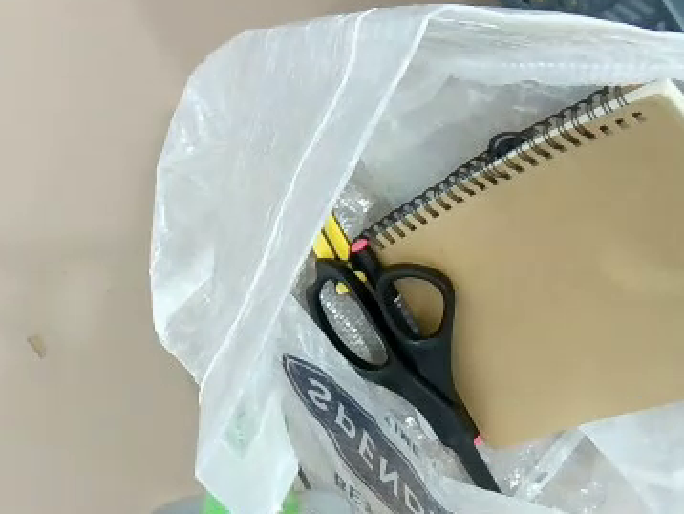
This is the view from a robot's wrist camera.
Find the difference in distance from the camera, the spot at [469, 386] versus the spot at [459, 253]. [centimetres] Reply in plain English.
Depth difference is 5.3 centimetres.
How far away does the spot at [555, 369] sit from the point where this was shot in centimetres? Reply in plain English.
Maybe 29.9 centimetres.
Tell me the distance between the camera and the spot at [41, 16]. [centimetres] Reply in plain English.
I'd say 33.2 centimetres.
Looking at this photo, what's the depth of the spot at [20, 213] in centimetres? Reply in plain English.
It's 33.1 centimetres away.
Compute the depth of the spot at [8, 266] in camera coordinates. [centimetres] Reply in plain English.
I'd estimate 33.0 centimetres.
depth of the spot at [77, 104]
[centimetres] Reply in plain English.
It's 33.7 centimetres away.
